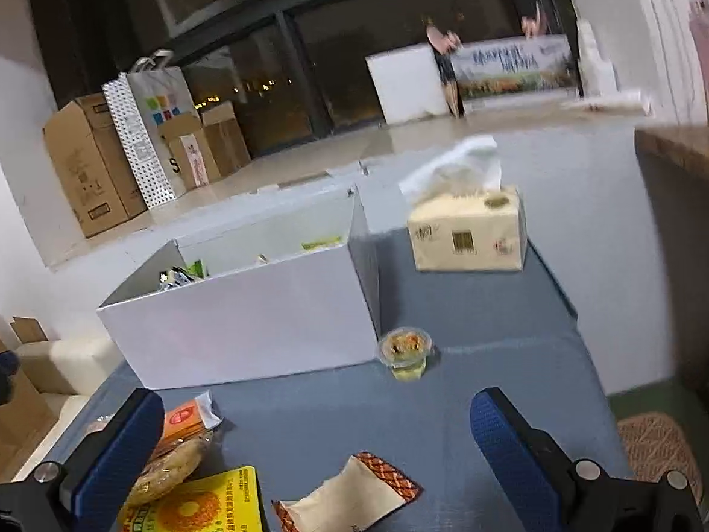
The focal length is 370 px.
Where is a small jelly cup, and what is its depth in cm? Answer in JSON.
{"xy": [407, 351], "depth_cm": 29.1}
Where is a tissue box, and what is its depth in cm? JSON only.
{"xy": [465, 230], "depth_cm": 38.5}
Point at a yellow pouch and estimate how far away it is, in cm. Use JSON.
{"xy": [193, 520], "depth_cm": 21.2}
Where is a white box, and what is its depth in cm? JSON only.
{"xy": [260, 315], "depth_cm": 32.8}
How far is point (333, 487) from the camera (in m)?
0.213
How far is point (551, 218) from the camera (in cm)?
49.6
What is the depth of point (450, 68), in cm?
67.6
